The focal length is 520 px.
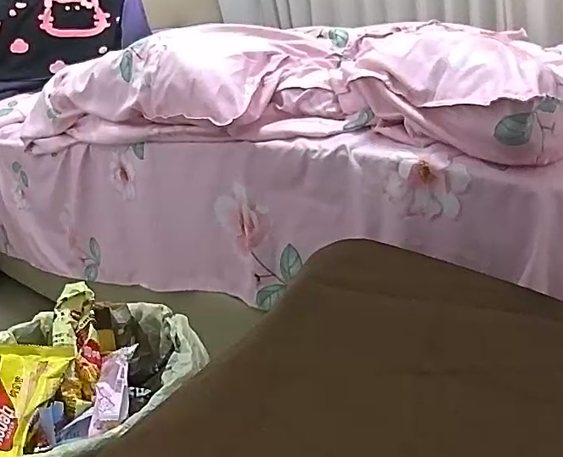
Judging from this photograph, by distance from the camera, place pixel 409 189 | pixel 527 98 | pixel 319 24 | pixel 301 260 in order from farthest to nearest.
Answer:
pixel 319 24 → pixel 301 260 → pixel 409 189 → pixel 527 98

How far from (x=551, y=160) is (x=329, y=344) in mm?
343

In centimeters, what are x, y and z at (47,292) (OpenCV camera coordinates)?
(-69.0, 16.8, 144.7)

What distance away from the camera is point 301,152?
0.68 m

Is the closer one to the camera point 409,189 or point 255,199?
point 409,189

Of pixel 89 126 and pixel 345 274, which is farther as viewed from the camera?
pixel 89 126

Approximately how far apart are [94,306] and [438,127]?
41.5 centimetres

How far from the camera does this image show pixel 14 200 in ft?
4.47

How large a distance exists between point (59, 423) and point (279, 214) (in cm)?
45.1

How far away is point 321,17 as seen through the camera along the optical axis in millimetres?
2629

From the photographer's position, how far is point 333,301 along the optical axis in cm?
42.1

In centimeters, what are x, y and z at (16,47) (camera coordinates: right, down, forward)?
(-98.1, -76.8, 179.0)

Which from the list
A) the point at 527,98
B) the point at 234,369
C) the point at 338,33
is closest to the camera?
the point at 234,369

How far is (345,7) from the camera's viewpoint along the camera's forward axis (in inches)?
99.52

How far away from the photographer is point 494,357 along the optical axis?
358 mm

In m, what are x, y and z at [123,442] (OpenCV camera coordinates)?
(-0.093, 0.124, 0.280)

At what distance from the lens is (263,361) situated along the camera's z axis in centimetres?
35.0

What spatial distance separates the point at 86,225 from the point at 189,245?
36.6cm

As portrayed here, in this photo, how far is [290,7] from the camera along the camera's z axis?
271.8 centimetres

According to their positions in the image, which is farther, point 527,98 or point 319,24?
point 319,24

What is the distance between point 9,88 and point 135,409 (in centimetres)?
173.7

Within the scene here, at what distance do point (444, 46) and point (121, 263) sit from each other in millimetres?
788

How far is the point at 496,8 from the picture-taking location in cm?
206.1
